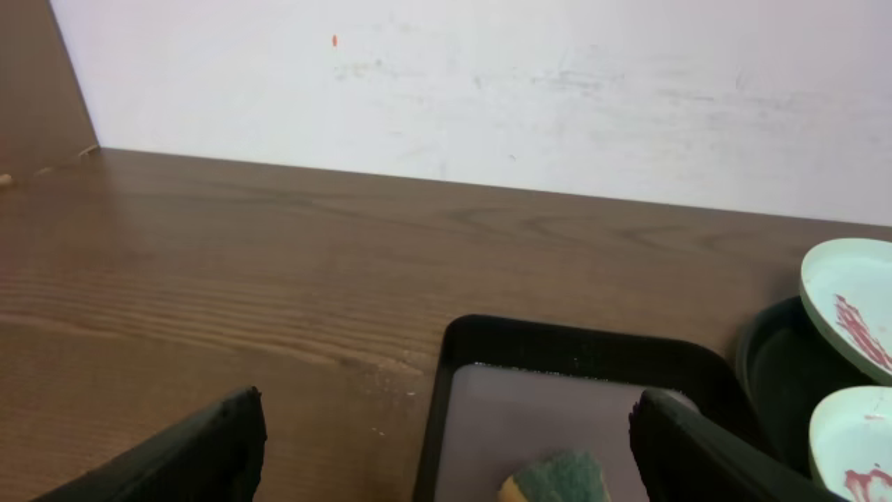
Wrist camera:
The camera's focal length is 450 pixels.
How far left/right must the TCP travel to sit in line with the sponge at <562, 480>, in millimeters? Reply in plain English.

The lateral offset of the sponge at <562, 480> from the gripper fingertips is 61 millimeters to the right.

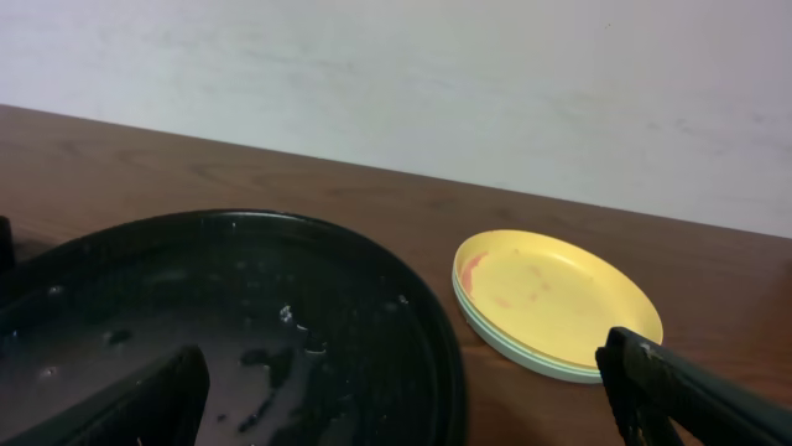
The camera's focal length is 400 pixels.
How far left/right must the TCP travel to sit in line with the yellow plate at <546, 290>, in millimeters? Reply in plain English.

The lateral offset of the yellow plate at <546, 290> from the gripper fingertips is 149 millimeters to the right.

